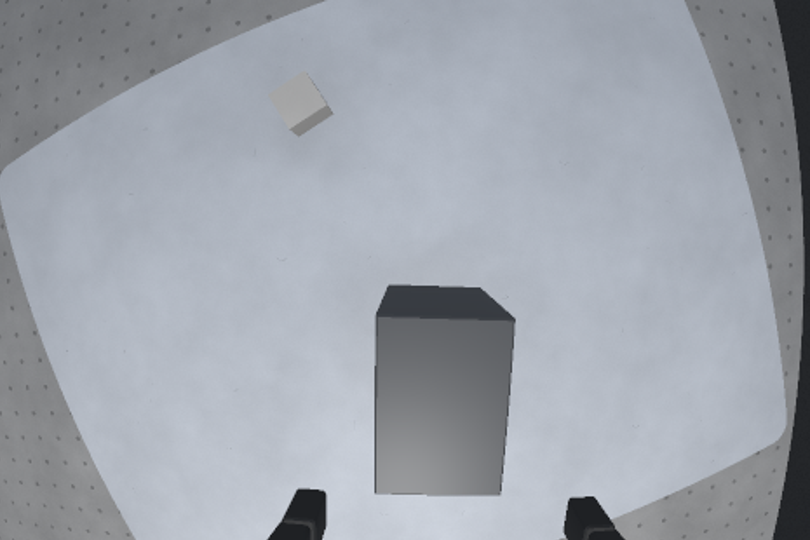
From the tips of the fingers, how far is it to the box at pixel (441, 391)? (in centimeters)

around 6.7 centimeters

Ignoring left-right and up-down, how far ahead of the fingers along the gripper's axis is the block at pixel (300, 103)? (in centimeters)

around 13.5 centimeters

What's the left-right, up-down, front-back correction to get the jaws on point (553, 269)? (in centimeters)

6.5 centimeters right; 5.3 centimeters up; 16.2 centimeters forward

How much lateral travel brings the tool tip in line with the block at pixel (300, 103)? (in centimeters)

6.5 centimeters left

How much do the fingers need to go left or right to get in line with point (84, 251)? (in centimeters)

20.7 centimeters left

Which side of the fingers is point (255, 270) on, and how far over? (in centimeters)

9.5 centimeters left

